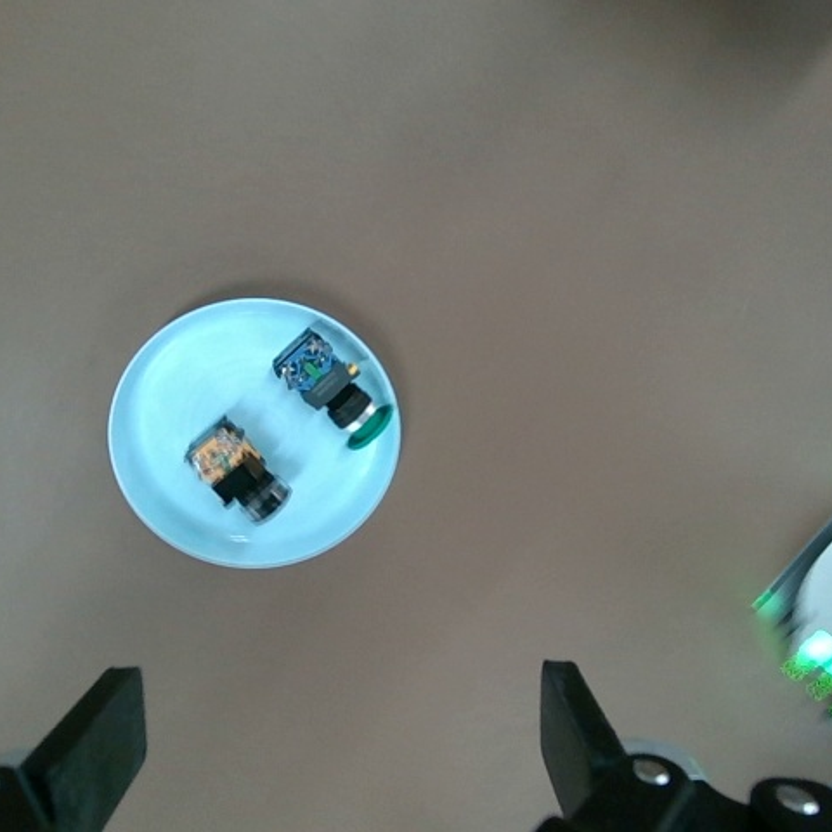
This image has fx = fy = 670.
(1) teleop here, will the blue plate fit between the pads at 10 cm open? True or false?
Solution: False.
(2) What's the spatial distance between the orange switch @ (240,474) and the green-capped switch @ (333,392) in centimetres?
Solution: 7.9
